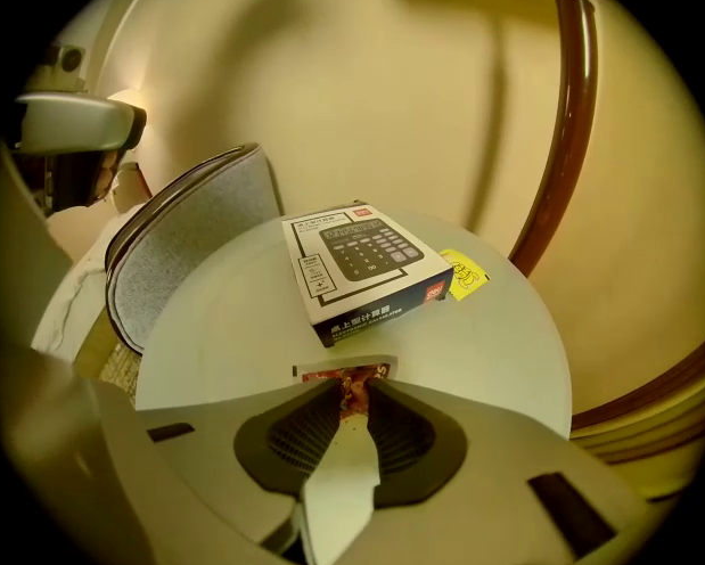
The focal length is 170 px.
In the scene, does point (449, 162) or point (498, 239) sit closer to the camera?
point (449, 162)

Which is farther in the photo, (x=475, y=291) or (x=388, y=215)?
(x=388, y=215)

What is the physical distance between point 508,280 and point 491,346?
10.2 centimetres

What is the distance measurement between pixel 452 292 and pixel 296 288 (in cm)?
16.5

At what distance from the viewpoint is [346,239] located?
0.168 metres

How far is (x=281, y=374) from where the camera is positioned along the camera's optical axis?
124 mm

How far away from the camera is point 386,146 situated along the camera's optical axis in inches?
17.41

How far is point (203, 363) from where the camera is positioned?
128mm

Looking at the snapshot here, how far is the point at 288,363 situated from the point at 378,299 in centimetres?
9.1

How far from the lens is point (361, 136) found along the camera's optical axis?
0.435 metres

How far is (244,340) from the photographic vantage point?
14.5 cm

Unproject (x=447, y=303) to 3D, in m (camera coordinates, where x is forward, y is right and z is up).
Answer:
(0.154, 0.092, -0.020)

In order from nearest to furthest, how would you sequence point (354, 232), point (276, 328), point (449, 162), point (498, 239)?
point (276, 328), point (354, 232), point (449, 162), point (498, 239)

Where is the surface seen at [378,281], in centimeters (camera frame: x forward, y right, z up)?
(12.5, 1.9, 0.0)

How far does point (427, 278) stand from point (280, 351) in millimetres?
136

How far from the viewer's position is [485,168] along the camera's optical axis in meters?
0.390

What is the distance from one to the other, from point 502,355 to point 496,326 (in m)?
0.030

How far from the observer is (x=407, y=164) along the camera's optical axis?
466mm

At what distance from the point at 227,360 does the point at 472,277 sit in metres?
0.268

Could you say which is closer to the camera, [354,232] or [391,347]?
[391,347]

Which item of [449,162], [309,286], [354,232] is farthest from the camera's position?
[449,162]

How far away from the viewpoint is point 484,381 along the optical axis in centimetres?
10.4

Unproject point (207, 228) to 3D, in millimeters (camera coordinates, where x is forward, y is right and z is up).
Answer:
(302, -314, 120)
